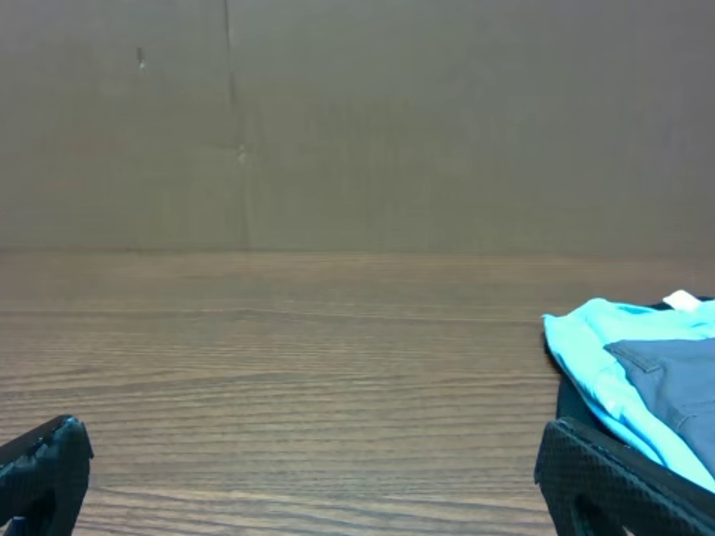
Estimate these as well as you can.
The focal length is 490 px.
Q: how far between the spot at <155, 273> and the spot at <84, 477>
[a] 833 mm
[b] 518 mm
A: [b] 518 mm
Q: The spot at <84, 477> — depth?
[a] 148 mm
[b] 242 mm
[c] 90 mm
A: [c] 90 mm
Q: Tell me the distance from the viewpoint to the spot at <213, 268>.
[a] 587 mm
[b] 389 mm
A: [a] 587 mm
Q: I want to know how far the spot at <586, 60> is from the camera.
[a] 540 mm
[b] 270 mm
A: [a] 540 mm
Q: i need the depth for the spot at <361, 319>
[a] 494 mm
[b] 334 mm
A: [a] 494 mm
